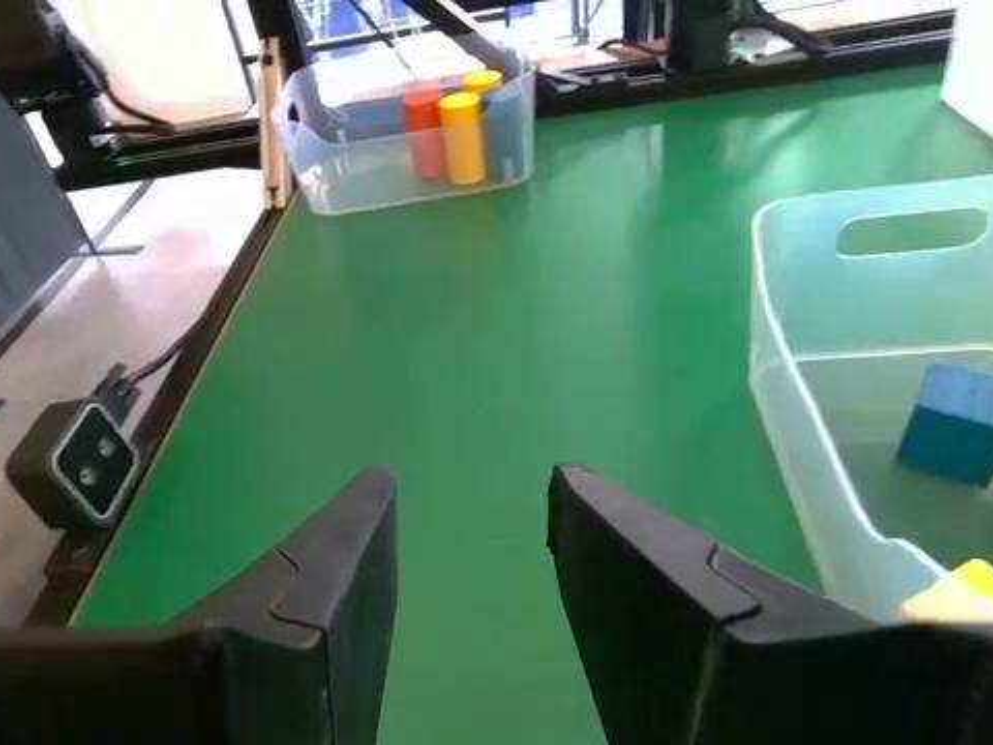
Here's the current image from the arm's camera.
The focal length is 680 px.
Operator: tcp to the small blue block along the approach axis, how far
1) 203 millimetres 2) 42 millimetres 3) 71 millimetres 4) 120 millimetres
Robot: 4
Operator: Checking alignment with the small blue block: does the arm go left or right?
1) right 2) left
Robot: 1
